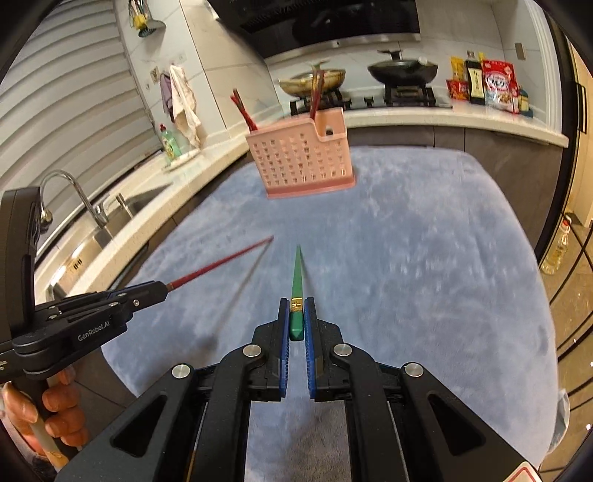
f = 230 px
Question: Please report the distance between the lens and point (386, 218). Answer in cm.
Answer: 33.1

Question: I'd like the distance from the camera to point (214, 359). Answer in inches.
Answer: 9.1

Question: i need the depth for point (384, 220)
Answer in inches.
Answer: 13.0

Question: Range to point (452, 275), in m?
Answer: 0.226

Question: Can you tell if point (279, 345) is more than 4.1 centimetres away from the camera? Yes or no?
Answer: yes

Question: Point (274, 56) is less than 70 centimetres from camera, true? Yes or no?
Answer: no

